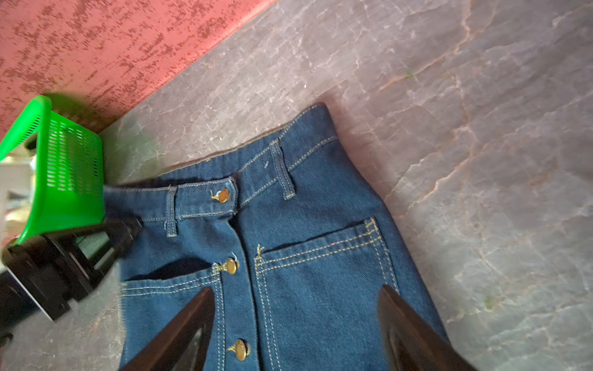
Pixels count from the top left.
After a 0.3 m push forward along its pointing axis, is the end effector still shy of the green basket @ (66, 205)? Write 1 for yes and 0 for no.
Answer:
0
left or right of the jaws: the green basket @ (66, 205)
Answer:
left
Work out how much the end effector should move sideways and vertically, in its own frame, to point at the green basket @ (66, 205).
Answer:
left by 0.346 m, then down by 0.090 m
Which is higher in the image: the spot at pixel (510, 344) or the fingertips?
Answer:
the fingertips
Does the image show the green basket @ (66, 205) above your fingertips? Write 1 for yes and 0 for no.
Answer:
1
